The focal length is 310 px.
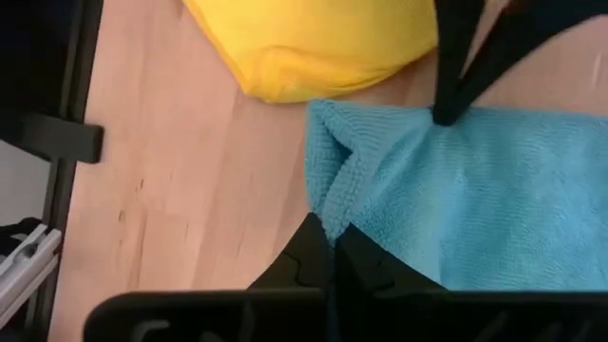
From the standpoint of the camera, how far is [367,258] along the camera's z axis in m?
0.072

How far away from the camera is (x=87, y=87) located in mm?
207

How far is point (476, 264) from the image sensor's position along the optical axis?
158 mm

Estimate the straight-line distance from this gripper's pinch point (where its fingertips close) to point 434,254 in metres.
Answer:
0.073

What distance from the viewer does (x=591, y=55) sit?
15.3cm

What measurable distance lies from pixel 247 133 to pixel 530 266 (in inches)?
6.66

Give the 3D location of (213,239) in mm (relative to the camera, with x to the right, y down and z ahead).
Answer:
(-58, 44, 201)

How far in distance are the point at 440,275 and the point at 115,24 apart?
0.247 m

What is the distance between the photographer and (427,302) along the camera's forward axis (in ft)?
0.134

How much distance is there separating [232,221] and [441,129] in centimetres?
13.4

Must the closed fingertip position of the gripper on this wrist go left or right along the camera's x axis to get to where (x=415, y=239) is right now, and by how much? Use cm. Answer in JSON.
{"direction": "right", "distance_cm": 4.3}

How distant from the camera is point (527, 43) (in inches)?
4.69

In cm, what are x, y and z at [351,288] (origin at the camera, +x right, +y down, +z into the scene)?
(1.2, 2.8, 7.4)

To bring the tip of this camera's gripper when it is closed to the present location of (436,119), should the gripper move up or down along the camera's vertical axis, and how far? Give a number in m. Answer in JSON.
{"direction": "up", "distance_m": 0.046}

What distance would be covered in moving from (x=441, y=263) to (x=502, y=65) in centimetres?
9.6

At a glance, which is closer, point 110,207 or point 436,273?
point 436,273

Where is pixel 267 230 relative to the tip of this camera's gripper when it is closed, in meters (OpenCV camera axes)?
(-0.033, 0.018, 0.085)

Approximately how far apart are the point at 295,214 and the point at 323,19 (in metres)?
0.113

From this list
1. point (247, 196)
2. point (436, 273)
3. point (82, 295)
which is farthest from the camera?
point (82, 295)

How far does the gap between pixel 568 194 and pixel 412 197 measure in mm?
80

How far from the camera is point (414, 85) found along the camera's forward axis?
0.558 ft

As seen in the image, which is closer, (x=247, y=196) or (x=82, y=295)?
(x=247, y=196)

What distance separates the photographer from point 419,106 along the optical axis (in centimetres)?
17.0

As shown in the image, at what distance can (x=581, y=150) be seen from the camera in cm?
15.1

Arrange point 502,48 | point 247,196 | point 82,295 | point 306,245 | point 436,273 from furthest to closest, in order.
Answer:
point 82,295, point 247,196, point 436,273, point 502,48, point 306,245

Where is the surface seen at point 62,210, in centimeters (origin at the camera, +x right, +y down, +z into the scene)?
(-17.2, 2.7, 21.9)

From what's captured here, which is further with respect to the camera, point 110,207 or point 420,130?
point 110,207
